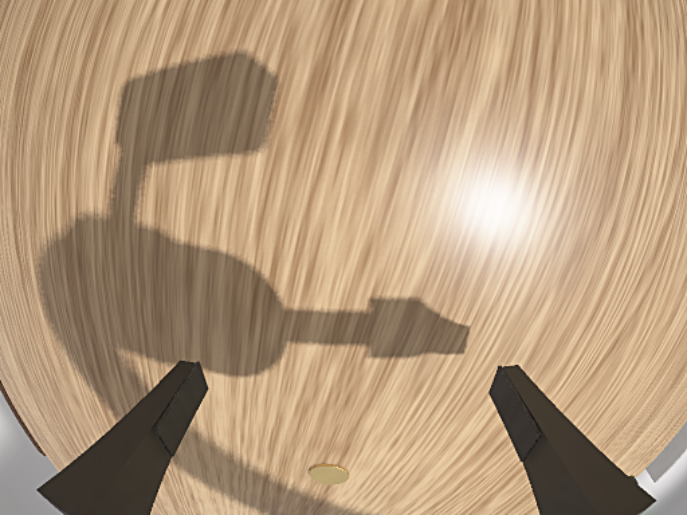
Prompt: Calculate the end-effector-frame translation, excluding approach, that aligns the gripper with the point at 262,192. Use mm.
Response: left 31 and up 62

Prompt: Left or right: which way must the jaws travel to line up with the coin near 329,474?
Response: left

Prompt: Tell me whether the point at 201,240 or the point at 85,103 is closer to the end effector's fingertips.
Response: point at 201,240

